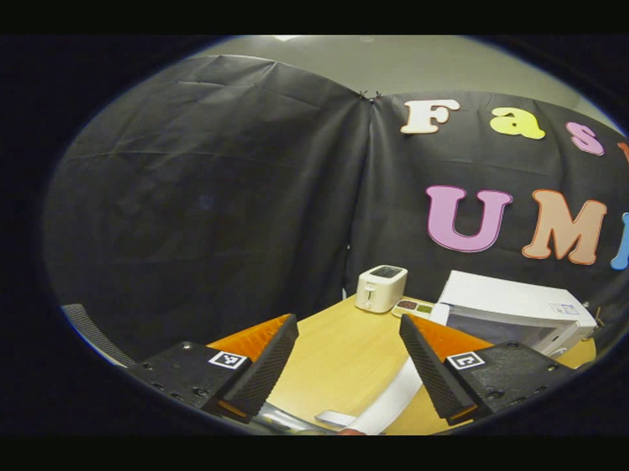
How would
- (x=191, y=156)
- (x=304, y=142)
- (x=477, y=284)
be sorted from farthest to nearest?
(x=304, y=142) → (x=191, y=156) → (x=477, y=284)

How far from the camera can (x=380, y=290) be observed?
1.995ft

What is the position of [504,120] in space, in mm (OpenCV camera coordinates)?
(645, -490, 392)

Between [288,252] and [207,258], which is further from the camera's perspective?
[288,252]

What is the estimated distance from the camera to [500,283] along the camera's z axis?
0.365 metres

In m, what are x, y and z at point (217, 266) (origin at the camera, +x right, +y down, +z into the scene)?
(-0.305, 0.106, 0.594)

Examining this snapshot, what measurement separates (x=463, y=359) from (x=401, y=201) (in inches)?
30.81

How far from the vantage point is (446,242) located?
0.638m

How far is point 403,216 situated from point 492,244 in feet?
1.191

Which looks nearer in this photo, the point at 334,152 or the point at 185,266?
the point at 185,266

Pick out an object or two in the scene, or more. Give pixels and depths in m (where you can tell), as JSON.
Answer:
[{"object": "white strip", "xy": [399, 392]}, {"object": "small tray", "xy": [412, 306], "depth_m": 0.673}, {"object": "white toaster", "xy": [381, 288], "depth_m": 0.607}, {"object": "microwave", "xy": [520, 307], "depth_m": 0.226}]

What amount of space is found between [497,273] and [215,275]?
0.931 metres

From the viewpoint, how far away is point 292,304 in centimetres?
81.3

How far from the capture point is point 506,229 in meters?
0.464

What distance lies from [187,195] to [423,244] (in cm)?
81.3

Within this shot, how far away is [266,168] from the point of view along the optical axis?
2.066 feet

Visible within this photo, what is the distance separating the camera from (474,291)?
333mm

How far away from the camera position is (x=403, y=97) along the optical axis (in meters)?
0.655
